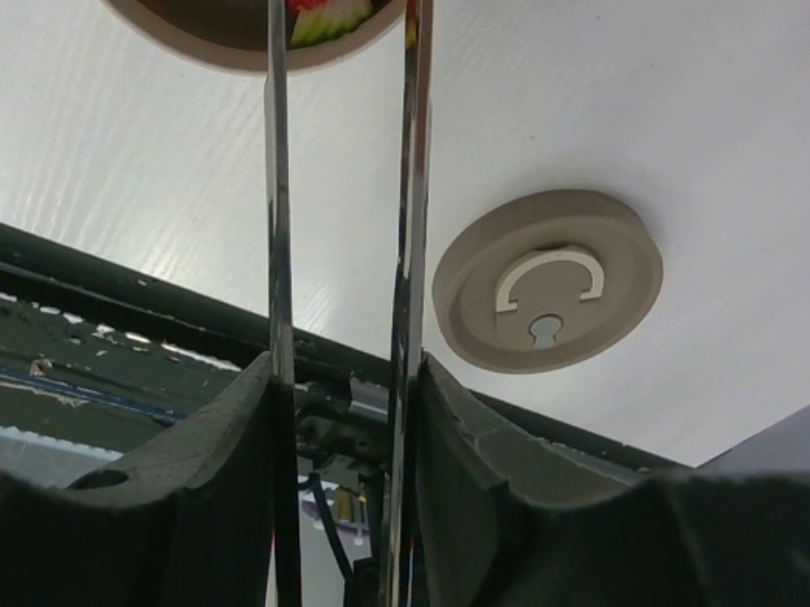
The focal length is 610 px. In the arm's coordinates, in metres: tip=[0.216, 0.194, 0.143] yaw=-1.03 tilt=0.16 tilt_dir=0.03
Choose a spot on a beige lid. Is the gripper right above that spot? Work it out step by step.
Beige lid: at (556, 274)
Going straight down, the gripper lands at: (321, 109)
Gap right in the picture ≈ 0.113 m
Gap up in the picture ≈ -0.084 m
Picture right, in the arm's axes = (cos(yaw), sin(yaw)) = (cos(-1.03), sin(-1.03)) = (0.515, -0.857)
Picture up, in the arm's axes = (-sin(yaw), cos(yaw)) = (0.857, 0.515)
Move = gap right × picture right + gap up × picture up = 0.113 × (0.515, -0.857) + (-0.084) × (0.857, 0.515) = (-0.014, -0.140) m
New position = tip + move = (0.216, 0.194) + (-0.014, -0.140) = (0.202, 0.054) m
Distance to move = √((-0.014)² + (-0.140)²) = 0.141 m
Lined up (within 0.02 m)? 0.141 ≥ 0.02, so no
